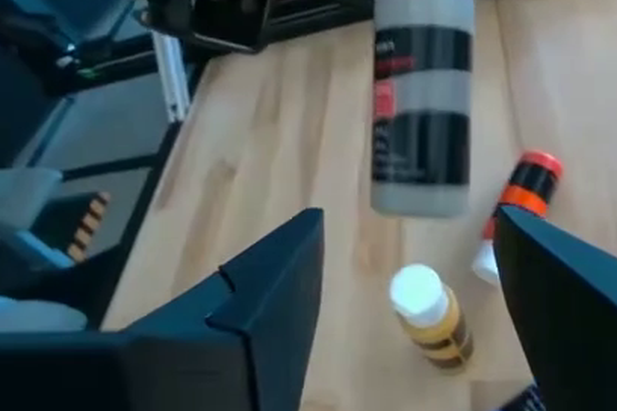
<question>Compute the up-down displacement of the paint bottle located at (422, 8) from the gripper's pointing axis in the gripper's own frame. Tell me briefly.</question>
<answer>0.042m up in the tool frame.</answer>
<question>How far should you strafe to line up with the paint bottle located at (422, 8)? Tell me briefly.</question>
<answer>My estimate is 0.005m right.</answer>
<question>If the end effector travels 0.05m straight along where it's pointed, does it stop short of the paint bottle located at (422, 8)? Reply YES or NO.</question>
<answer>YES</answer>
